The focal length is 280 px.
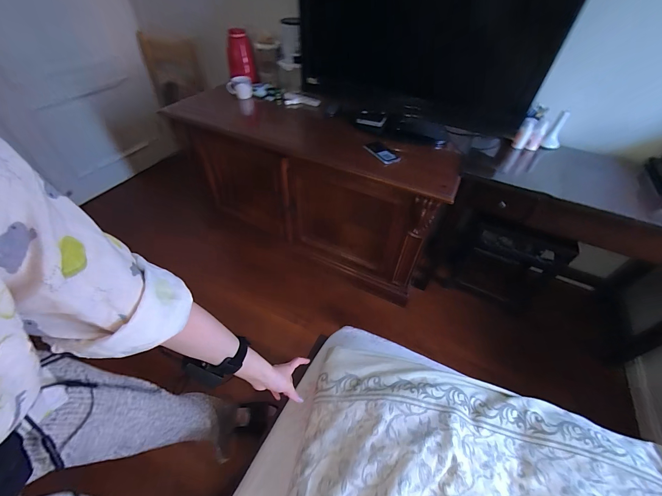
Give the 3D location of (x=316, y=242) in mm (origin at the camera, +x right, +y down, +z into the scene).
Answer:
(-80, -32, 1565)

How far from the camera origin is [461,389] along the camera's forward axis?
60.8 cm

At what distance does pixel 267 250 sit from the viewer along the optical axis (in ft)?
6.042

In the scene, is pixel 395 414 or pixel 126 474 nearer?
pixel 395 414

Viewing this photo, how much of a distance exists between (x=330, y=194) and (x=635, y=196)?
1233 mm

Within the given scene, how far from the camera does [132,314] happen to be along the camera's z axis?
0.941 feet

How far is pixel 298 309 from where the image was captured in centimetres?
177.0

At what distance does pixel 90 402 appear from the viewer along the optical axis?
1.545 feet

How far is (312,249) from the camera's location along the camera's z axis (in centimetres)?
161.3

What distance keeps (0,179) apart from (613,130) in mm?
1914

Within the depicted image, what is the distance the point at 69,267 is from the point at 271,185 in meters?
1.267

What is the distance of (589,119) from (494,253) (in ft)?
2.357

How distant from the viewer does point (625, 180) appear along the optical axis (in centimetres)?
113.0

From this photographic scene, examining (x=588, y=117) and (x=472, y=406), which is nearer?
(x=472, y=406)

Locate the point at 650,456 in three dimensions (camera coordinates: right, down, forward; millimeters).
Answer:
(660, 430, 574)

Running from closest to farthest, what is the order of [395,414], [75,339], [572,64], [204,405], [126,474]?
1. [75,339]
2. [395,414]
3. [204,405]
4. [126,474]
5. [572,64]

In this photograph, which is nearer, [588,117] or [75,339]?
[75,339]

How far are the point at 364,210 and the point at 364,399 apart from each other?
824 mm

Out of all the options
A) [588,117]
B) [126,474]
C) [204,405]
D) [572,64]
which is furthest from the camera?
[588,117]

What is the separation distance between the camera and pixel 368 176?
105.9 centimetres

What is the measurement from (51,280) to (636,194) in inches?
67.62

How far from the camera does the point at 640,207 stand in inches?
43.15

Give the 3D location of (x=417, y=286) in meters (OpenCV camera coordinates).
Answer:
(0.505, 0.225, 1.622)
